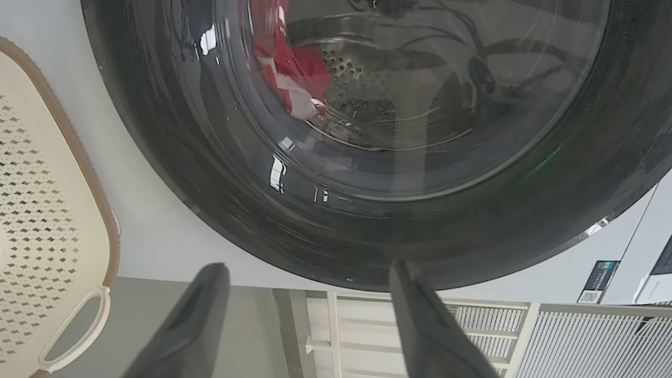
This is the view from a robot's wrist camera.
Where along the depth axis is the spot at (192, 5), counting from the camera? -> 305 millimetres
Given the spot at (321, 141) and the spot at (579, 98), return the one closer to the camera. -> The spot at (579, 98)
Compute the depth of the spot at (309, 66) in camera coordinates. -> 429 millimetres
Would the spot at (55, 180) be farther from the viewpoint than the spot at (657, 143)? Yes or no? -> Yes
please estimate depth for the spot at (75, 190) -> 414 millimetres
